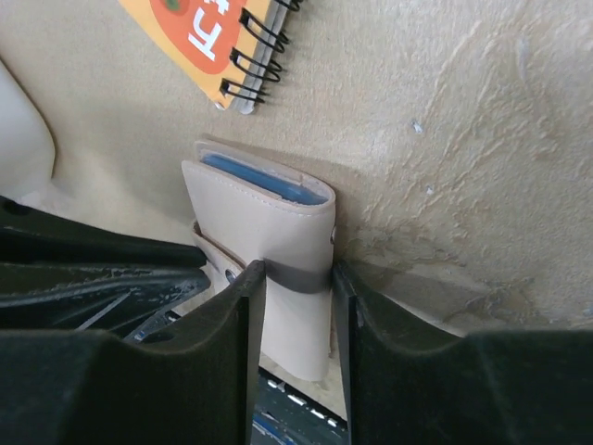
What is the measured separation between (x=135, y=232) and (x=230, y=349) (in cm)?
21.0

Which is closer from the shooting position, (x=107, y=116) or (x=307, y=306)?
(x=307, y=306)

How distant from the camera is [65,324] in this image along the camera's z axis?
153 millimetres

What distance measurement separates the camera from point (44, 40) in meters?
0.207

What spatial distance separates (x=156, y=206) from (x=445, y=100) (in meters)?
0.182

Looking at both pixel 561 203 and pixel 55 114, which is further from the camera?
pixel 55 114

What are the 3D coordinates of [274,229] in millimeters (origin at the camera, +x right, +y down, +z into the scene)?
(-10, 1, 137)

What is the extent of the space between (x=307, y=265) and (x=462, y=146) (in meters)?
0.069

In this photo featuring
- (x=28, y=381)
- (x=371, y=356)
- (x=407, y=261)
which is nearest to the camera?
(x=28, y=381)

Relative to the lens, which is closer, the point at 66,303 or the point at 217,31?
the point at 217,31

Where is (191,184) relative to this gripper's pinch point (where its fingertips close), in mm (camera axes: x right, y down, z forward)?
(-50, -35, 18)

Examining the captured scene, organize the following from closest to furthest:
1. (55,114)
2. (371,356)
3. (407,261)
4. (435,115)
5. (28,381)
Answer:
1. (28,381)
2. (371,356)
3. (435,115)
4. (407,261)
5. (55,114)

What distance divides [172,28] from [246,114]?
0.038 m

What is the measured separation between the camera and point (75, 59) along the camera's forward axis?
197 millimetres

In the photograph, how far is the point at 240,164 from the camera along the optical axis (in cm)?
15.3

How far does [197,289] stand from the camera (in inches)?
6.93

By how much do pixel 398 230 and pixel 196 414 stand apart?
8.7cm

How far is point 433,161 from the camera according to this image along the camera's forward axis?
0.349ft

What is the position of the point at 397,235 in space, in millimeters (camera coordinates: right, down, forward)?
(33, 3, 127)

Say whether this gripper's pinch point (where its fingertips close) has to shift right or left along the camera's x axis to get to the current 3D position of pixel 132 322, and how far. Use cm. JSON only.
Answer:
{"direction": "left", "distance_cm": 7.9}

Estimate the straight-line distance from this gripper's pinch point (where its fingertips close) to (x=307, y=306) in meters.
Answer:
0.018

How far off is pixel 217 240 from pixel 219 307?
0.084m

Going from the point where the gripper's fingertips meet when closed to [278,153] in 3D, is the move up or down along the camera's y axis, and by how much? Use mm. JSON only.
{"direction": "up", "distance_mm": 45}

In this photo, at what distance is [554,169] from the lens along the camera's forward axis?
0.089 m

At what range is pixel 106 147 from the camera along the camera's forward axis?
0.226m

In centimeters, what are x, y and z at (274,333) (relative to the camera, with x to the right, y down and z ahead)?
(-1.4, 5.2, 17.8)

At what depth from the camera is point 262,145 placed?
0.144 m
